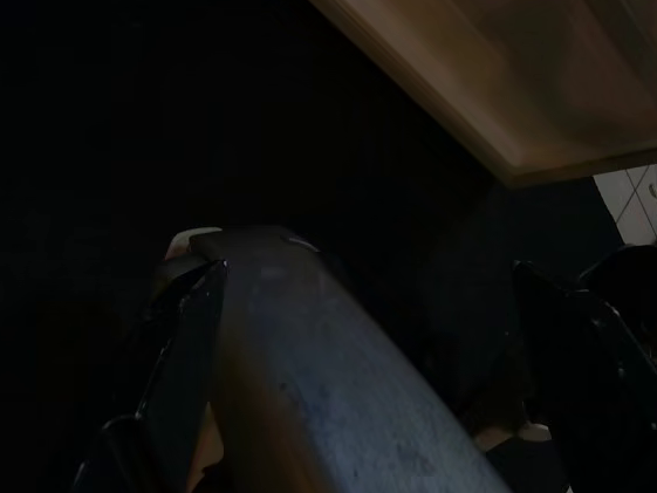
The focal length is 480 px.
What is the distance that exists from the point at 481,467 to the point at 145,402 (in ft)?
0.311

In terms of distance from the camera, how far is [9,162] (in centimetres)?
45.0

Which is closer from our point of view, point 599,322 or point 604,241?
point 599,322

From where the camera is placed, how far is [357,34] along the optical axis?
560mm

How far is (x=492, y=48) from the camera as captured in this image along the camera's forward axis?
0.540 m

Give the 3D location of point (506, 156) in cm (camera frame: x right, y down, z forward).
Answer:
(24.7, -12.5, 65.0)

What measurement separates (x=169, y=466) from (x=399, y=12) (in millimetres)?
566

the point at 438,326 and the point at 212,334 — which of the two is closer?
the point at 212,334

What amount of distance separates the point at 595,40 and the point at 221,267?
19.87 inches

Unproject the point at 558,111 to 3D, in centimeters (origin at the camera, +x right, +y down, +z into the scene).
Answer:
(28.6, -16.8, 57.9)

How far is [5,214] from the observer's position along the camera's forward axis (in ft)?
1.459

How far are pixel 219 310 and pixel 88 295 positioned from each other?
16.36 inches

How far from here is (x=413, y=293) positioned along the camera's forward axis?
647mm

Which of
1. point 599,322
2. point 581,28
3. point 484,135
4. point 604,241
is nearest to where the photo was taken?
point 599,322

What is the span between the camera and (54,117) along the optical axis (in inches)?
18.51

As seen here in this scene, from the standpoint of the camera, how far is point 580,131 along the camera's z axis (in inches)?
23.21

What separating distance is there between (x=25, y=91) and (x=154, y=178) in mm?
141

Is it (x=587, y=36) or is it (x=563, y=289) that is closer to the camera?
(x=563, y=289)

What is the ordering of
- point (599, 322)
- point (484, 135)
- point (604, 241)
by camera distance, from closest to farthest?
point (599, 322) < point (484, 135) < point (604, 241)

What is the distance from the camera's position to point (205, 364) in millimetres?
98

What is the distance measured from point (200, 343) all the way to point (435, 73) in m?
0.571

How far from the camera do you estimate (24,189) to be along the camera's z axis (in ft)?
1.487

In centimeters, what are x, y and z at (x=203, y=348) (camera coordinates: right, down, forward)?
(-2.5, 2.0, 9.7)
